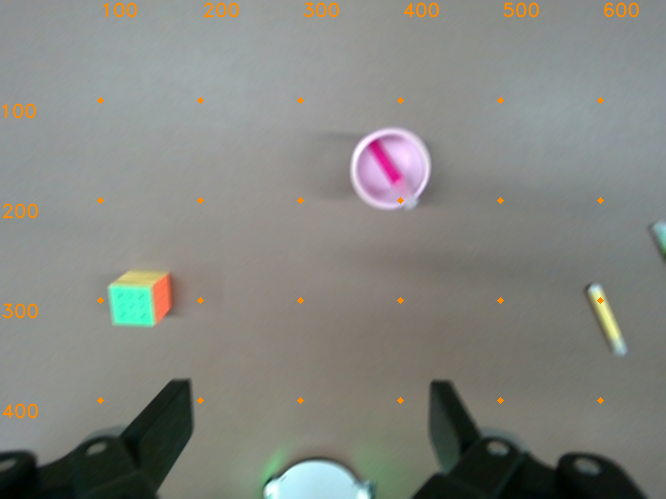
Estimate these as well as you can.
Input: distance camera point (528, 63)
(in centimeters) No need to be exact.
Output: 52 cm
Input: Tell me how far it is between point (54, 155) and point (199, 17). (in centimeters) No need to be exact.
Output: 28 cm
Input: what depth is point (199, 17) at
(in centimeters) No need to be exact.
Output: 51 cm
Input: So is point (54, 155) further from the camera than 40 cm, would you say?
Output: yes
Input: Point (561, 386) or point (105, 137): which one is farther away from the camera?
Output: point (561, 386)
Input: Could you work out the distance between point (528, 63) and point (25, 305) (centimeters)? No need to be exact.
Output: 81 cm
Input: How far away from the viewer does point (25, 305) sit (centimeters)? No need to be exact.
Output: 63 cm
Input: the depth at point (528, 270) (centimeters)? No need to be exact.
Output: 60 cm
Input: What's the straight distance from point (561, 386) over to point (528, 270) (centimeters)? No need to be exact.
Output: 22 cm
